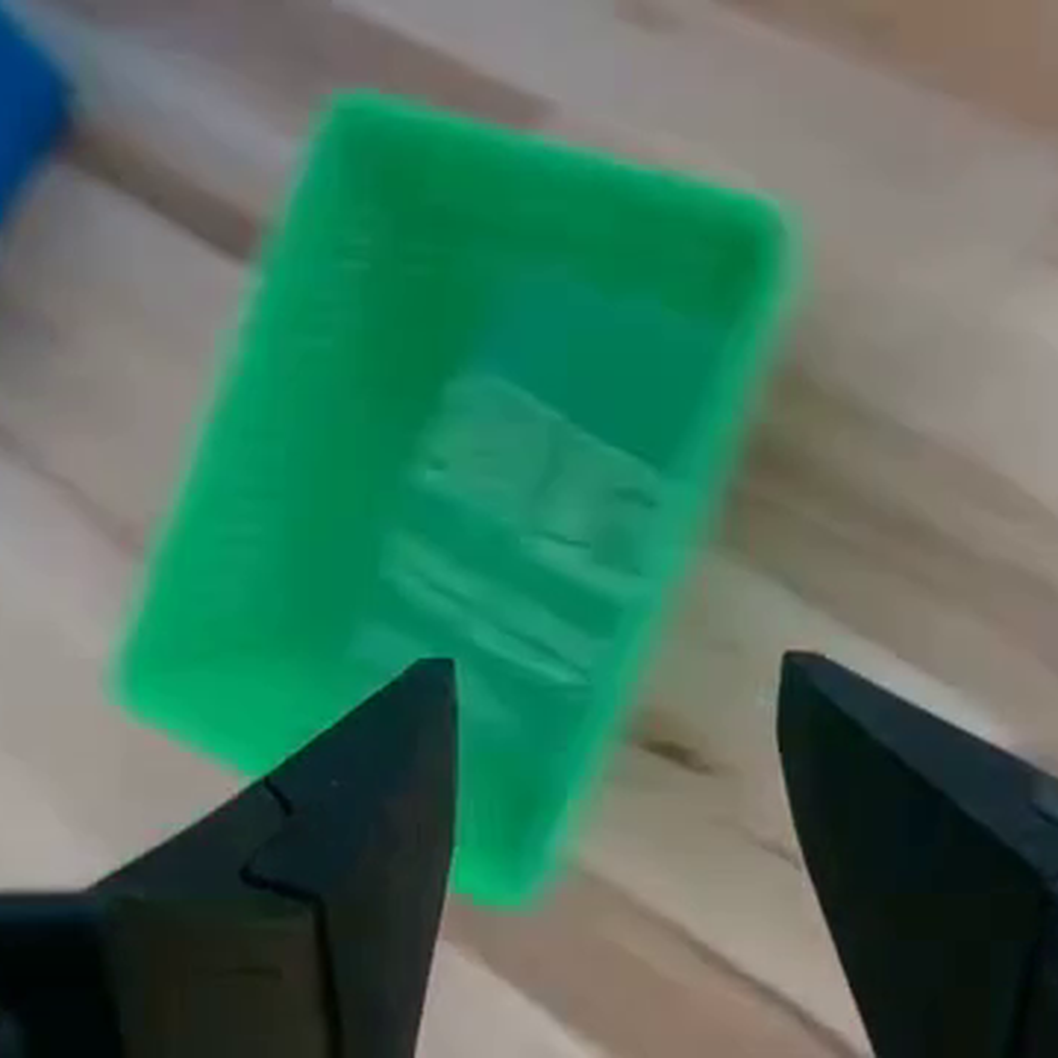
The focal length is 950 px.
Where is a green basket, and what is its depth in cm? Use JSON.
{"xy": [445, 504], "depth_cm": 27.8}
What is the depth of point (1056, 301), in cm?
23.8
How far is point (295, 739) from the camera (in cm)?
22.8
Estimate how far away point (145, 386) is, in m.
0.313
